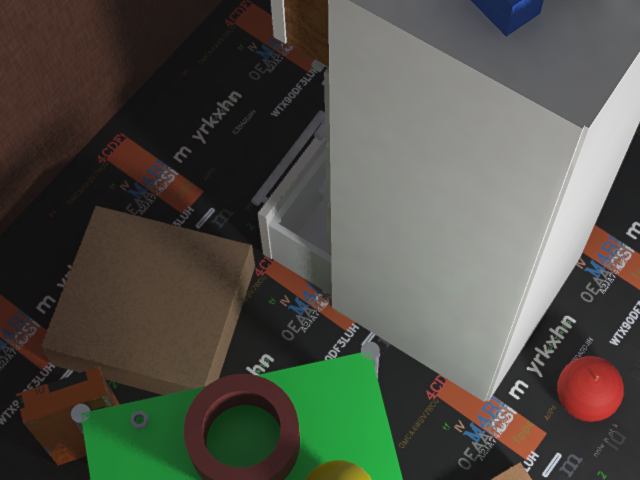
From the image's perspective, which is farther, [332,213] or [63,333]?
[63,333]

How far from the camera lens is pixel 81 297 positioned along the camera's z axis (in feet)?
4.98

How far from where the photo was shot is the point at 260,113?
66.70 inches

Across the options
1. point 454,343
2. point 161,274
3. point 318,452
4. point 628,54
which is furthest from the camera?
point 161,274

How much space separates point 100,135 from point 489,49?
0.85m

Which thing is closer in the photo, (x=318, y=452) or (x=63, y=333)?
(x=318, y=452)

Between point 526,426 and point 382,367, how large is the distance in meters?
0.18

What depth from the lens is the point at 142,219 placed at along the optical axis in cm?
155.9

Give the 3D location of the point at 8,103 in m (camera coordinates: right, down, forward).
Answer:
(-0.356, -0.156, 1.462)

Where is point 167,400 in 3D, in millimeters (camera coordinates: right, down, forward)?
(-154, 162, 1290)

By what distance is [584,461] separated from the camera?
4.916 feet

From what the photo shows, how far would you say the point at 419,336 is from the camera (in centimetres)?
147.7

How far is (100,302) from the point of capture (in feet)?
4.97

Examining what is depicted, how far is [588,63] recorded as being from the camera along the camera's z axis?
0.94 metres

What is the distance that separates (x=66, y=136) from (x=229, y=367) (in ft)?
1.19

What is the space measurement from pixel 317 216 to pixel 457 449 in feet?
1.12

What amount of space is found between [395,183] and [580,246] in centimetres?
40.6

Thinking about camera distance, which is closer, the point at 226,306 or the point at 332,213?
the point at 332,213

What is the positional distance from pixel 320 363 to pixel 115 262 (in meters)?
0.35

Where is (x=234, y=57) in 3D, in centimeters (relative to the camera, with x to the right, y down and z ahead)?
(-11.6, -24.7, 173.0)

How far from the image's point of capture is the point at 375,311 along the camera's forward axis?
1.50 m

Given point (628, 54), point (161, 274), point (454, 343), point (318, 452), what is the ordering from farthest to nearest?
1. point (161, 274)
2. point (454, 343)
3. point (318, 452)
4. point (628, 54)

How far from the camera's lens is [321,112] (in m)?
1.61
